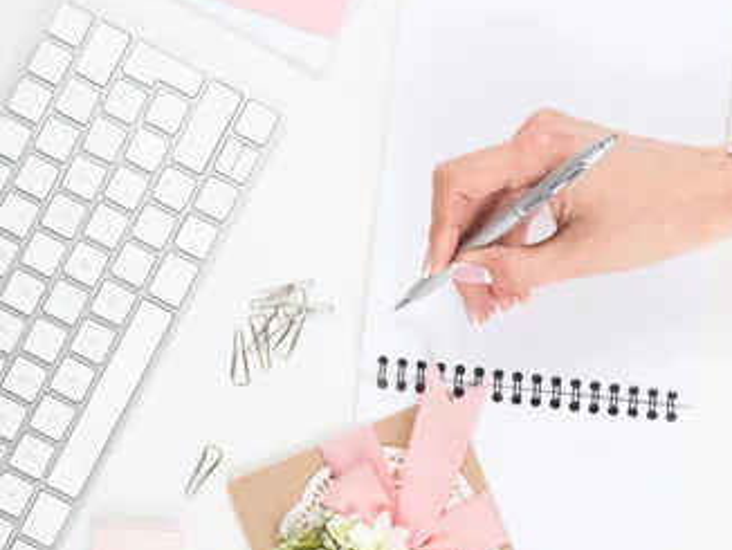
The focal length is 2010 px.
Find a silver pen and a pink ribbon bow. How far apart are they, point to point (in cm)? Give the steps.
Silver pen: pixel (517, 214), depth ≈ 83.0 cm
Pink ribbon bow: pixel (434, 530), depth ≈ 88.9 cm
Offset across the image ≈ 13.8 cm
Depth offset = 88.9 − 83.0 = 5.9 cm
Total distance = √(offset across the image² + depth offset²) = √(13.8² + 5.9²) = 15.0 cm
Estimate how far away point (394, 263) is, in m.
0.901
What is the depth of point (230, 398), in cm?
89.9
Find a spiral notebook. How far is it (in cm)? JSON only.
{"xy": [589, 333], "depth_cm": 90.8}
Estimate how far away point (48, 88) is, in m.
0.892
